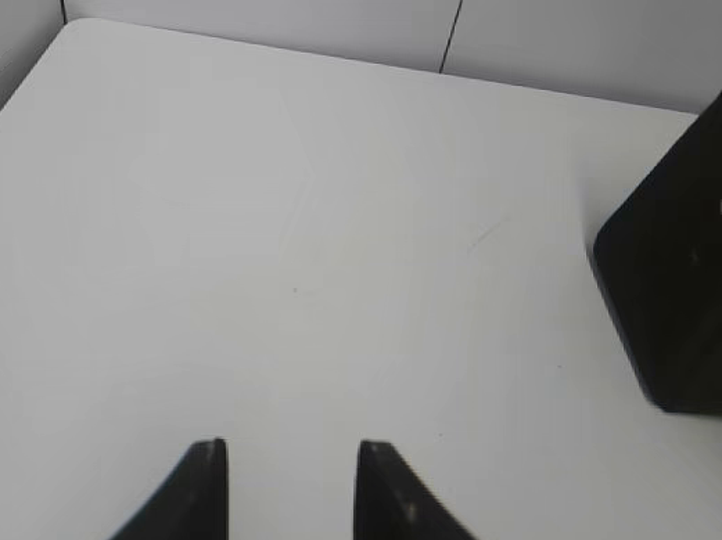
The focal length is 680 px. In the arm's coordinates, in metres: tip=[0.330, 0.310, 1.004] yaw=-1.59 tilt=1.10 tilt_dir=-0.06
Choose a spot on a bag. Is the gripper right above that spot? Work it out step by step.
Bag: at (674, 277)
Going straight down, the gripper lands: below the image
Offset right in the image ≈ 0.246 m
Offset up in the image ≈ 0.236 m
Image right, in the arm's axes = (cos(yaw), sin(yaw)) = (cos(-1.59), sin(-1.59)) = (-0.019, -1.000)
Image up, in the arm's axes = (-sin(yaw), cos(yaw)) = (1.000, -0.019)
Move = offset right × image right + offset up × image up = 0.246 × (-0.019, -1.000) + 0.236 × (1.000, -0.019) = (0.231, -0.250) m
New position = tip + move = (0.330, 0.310) + (0.231, -0.250) = (0.561, 0.060) m
Length of the move = √(0.231² + (-0.250)²) = 0.340 m
Lined up (within 0.02 m)? 0.340 ≥ 0.02, so no
